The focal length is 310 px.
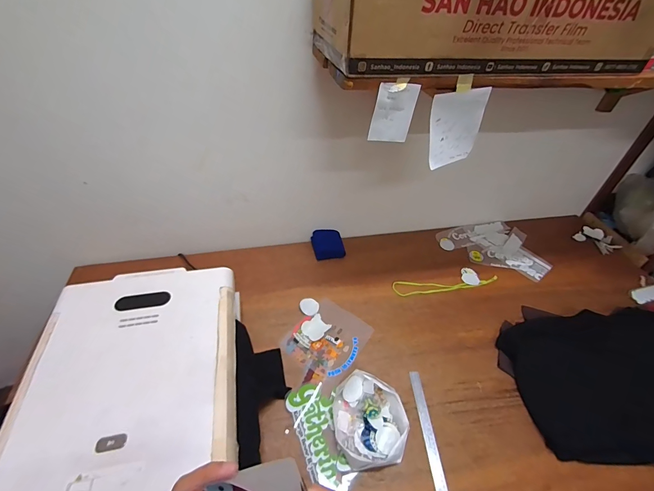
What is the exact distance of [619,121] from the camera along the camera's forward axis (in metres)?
1.124

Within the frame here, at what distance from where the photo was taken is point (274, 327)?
92.6 cm

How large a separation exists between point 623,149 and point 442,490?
4.548ft

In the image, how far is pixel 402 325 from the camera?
0.953m

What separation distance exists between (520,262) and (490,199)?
28.1cm

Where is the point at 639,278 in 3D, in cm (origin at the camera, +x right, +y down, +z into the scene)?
(114.7, 12.1, 115.4)

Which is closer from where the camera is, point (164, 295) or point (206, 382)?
point (206, 382)

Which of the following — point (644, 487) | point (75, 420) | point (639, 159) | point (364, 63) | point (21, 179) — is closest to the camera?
point (364, 63)

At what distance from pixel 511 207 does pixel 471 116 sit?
86.4 centimetres

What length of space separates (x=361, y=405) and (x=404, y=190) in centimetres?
76.3

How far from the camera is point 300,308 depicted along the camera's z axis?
38.42 inches

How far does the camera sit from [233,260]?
3.666ft

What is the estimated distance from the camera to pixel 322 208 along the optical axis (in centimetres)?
117.9

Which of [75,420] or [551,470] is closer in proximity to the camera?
[75,420]

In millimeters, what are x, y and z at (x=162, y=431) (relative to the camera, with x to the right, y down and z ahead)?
(-302, 341, 577)

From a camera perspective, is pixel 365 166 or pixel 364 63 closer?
pixel 364 63

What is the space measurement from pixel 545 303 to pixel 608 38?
0.780 metres

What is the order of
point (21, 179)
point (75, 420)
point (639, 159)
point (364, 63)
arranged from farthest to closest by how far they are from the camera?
point (639, 159) → point (21, 179) → point (75, 420) → point (364, 63)

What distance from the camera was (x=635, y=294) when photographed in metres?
1.111

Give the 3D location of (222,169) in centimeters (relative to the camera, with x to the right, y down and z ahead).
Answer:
(-33.4, -24.2, 100.8)

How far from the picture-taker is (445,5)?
1.603 feet

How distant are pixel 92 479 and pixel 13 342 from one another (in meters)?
1.454

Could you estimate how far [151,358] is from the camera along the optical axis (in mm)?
672
